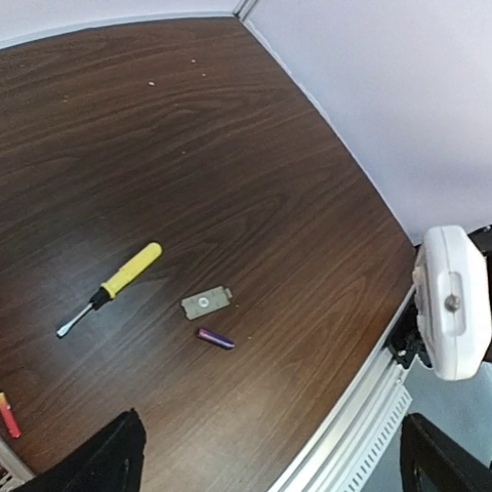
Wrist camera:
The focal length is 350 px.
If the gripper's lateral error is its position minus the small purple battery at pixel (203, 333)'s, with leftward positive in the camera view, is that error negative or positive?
negative
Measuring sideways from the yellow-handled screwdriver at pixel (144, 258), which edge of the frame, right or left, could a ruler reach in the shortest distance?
left
